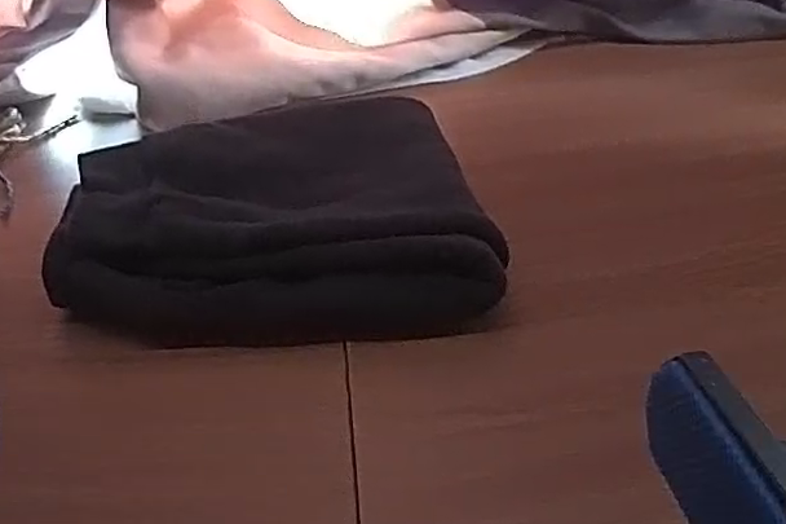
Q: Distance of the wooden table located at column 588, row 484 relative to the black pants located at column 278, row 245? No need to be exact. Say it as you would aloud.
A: two hundred seventeen millimetres
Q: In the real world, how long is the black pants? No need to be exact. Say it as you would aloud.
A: two hundred sixty-nine millimetres
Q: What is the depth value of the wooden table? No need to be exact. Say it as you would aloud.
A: three hundred sixty millimetres
